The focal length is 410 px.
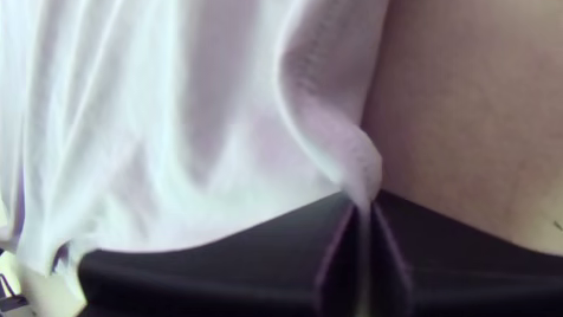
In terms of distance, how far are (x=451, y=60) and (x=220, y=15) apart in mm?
79

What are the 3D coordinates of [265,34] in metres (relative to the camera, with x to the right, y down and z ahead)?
(-0.006, -0.040, 0.128)

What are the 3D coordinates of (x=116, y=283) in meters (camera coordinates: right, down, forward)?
(-0.020, 0.015, 0.044)

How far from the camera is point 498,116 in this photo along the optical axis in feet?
0.325

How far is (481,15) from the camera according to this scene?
0.096 m

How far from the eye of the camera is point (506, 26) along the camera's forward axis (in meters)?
0.093

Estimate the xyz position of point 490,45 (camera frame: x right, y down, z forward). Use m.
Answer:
(0.056, -0.030, 0.097)

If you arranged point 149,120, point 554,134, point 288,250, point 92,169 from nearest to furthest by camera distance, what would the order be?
point 288,250 → point 554,134 → point 149,120 → point 92,169

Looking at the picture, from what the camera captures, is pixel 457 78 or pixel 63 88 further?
pixel 63 88

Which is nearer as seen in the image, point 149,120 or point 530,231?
point 530,231

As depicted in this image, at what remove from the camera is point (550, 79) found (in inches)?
3.48

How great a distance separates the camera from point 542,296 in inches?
1.37

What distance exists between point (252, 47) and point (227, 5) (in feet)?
0.060

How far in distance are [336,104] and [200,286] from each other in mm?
75

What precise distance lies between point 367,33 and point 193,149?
0.079 metres

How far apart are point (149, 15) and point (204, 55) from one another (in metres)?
0.066

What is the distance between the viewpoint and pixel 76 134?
0.220 m

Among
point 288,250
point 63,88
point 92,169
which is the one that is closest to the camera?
point 288,250

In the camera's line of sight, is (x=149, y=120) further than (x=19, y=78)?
No

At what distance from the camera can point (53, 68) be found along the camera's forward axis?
0.250m

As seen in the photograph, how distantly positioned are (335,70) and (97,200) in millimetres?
170

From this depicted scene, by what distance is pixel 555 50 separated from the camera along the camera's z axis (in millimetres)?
86

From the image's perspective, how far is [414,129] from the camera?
115mm
